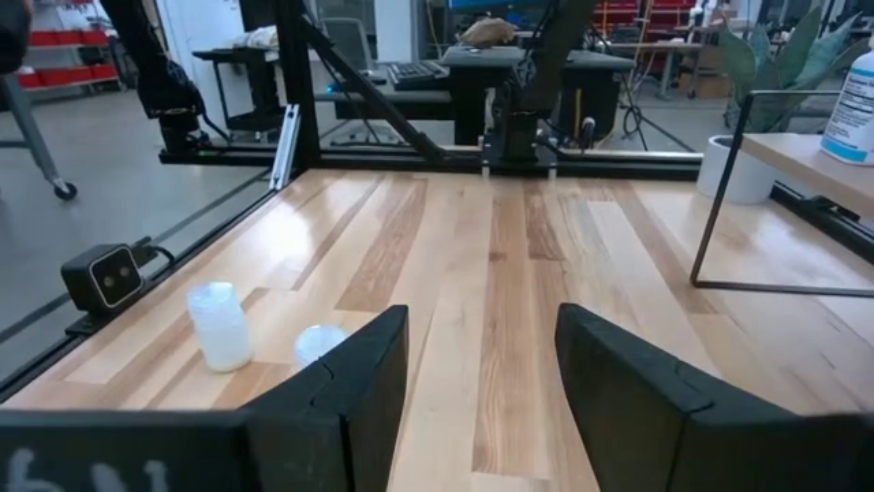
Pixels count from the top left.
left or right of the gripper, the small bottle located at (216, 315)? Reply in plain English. The small bottle located at (216, 315) is positioned to the gripper's left.
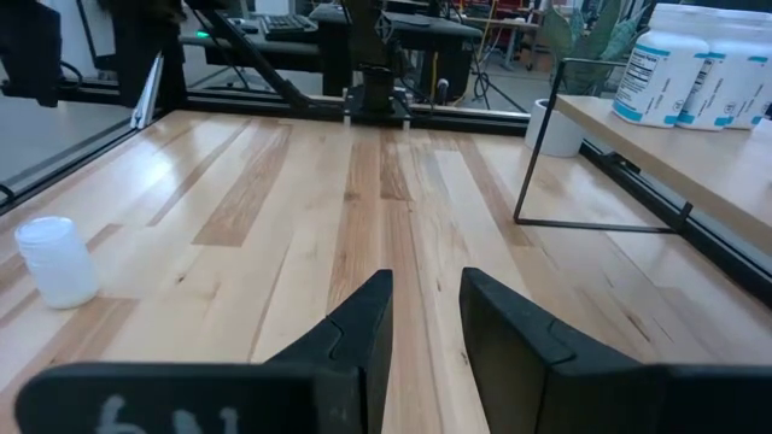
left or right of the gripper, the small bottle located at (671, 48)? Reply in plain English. The small bottle located at (671, 48) is positioned to the gripper's right.
